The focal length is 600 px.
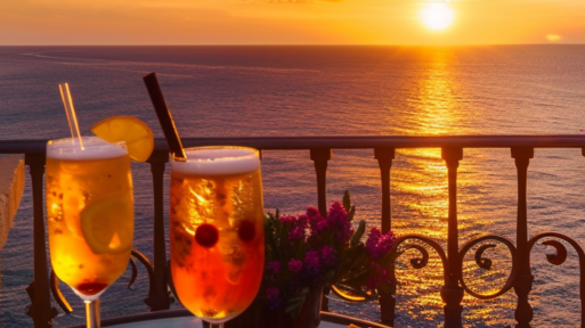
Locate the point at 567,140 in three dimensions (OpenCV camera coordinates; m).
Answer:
(1.11, -0.09, 2.28)

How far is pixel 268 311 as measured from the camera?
144 centimetres

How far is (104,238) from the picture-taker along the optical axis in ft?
4.16

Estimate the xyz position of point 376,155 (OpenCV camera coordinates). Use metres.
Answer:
(0.37, -0.04, 2.58)

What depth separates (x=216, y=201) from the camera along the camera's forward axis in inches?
45.5

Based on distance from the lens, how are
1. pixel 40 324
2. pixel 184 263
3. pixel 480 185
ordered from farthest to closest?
1. pixel 480 185
2. pixel 40 324
3. pixel 184 263

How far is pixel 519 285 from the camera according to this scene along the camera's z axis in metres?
2.57

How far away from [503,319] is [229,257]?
3469cm

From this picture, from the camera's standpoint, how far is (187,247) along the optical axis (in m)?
1.17

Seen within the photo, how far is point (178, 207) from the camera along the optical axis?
3.87 feet

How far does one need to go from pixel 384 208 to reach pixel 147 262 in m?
0.97

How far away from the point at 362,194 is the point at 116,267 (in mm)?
42097

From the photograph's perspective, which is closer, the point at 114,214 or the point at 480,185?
the point at 114,214

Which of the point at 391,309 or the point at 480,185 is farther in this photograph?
the point at 480,185

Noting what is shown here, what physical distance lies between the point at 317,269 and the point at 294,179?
150 feet

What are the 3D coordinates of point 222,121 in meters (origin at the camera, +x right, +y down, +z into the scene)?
(-7.42, -4.90, 68.59)

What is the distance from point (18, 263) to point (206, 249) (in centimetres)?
3835

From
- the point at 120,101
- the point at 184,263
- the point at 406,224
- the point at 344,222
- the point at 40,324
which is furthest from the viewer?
the point at 120,101

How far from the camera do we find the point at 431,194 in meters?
46.4

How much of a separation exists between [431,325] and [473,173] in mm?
22881

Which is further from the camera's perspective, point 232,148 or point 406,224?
point 406,224

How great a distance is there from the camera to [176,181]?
3.89 feet

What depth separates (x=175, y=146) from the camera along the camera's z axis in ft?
3.82
